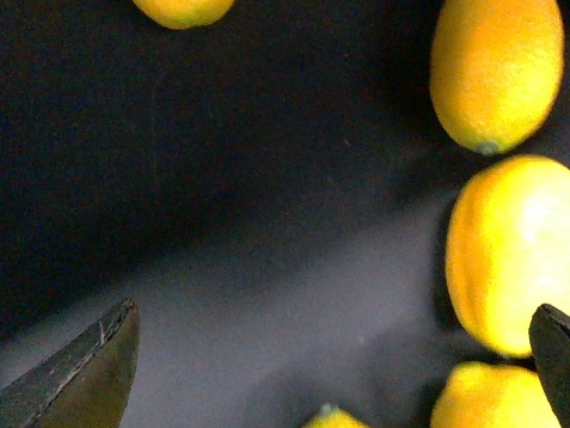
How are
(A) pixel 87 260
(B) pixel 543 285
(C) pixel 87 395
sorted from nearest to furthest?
(C) pixel 87 395, (B) pixel 543 285, (A) pixel 87 260

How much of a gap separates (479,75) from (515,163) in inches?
1.49

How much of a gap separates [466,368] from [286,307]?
0.078 meters

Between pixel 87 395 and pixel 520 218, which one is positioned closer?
pixel 87 395

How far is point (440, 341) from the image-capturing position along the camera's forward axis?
20.5 centimetres

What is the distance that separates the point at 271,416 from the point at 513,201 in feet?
0.426

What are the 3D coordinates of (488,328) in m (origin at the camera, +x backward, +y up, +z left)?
(-0.173, -0.042, -0.075)

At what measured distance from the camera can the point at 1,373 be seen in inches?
8.16

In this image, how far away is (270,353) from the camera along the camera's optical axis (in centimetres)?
20.7

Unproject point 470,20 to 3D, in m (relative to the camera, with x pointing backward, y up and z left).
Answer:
(-0.195, 0.081, -0.077)

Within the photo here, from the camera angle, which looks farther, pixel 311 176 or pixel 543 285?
pixel 311 176

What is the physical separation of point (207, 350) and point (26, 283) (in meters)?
0.088

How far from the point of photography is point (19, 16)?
24.4 cm

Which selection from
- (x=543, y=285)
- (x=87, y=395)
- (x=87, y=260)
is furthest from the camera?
(x=87, y=260)

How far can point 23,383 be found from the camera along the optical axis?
74 mm

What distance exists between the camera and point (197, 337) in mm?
210

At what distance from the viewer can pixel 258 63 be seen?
23.9 cm

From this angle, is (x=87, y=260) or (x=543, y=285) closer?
(x=543, y=285)

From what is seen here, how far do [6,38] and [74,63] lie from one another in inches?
1.48

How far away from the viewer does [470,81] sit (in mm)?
190

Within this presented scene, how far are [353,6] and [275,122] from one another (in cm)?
7.6

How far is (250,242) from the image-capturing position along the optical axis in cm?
22.0

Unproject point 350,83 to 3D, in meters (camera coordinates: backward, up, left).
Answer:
(-0.237, 0.065, -0.033)
